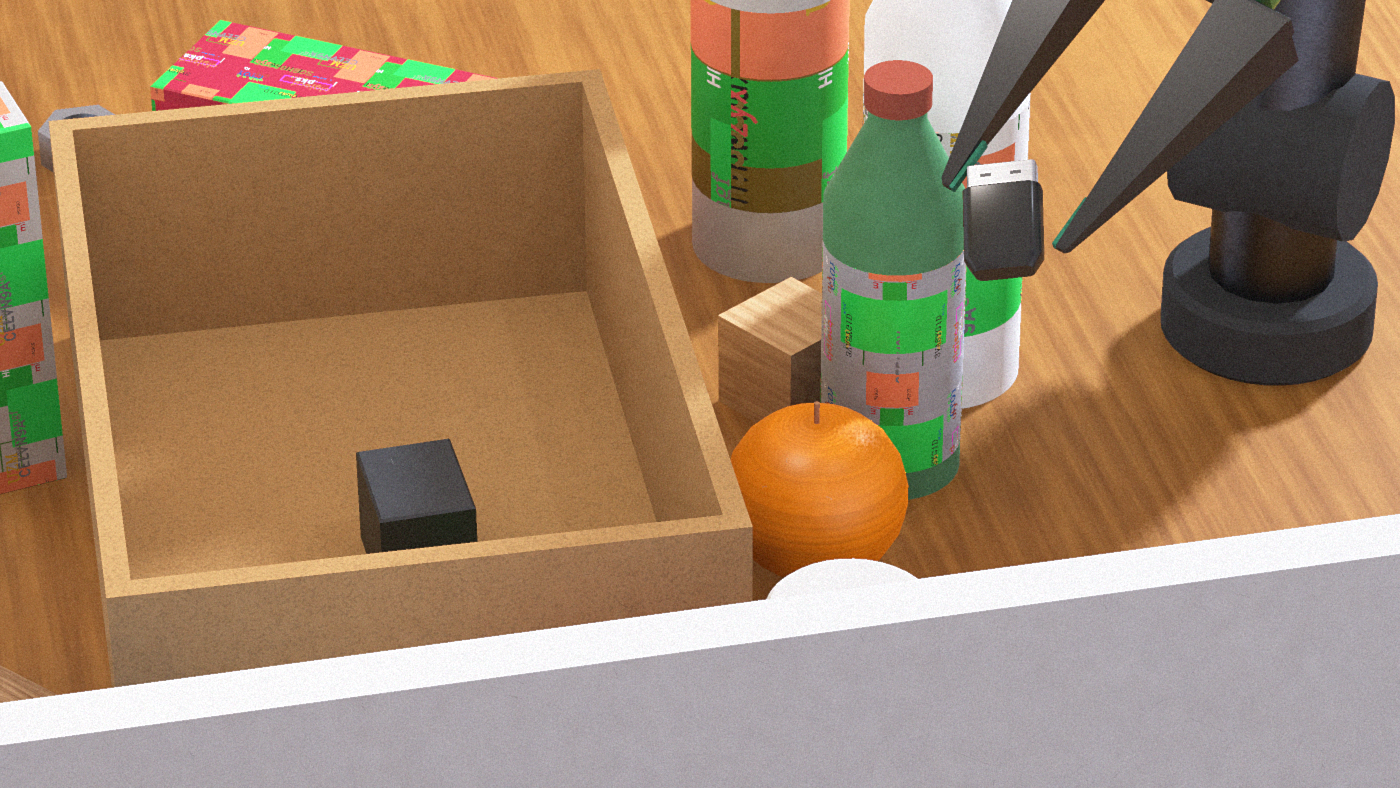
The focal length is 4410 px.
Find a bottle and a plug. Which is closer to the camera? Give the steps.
Bottle: at (896, 279), depth ≈ 193.7 cm
Plug: at (1003, 220), depth ≈ 172.8 cm
Compare the depths: 172.8 < 193.7
Closer to the camera: plug
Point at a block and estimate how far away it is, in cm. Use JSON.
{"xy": [771, 350], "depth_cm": 202.5}
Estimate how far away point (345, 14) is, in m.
2.384
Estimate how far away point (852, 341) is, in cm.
196.2
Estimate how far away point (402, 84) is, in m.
2.177
